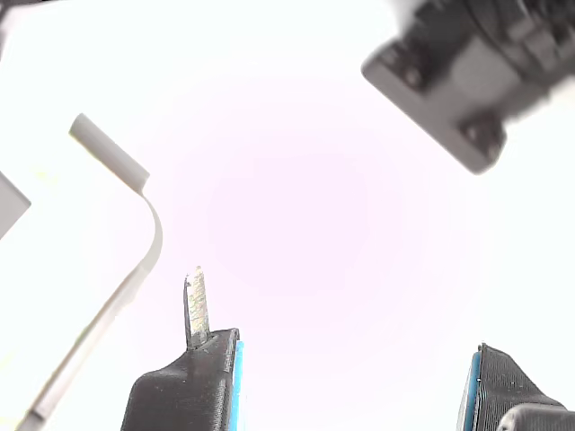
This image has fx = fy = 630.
Prompt: Please report the distance between the lens and pixel [288, 390]. Measure in centimeters. Return JSON.
Response: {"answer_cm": 36.6}

Prompt: Which is the far one, pixel [269, 348] or pixel [187, 74]? Return JSON.
Response: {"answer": "pixel [187, 74]"}

Prompt: What's the extra depth of pixel [286, 334] beyond pixel [52, 303] in centimeters? Return JSON.
Response: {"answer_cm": 10.7}

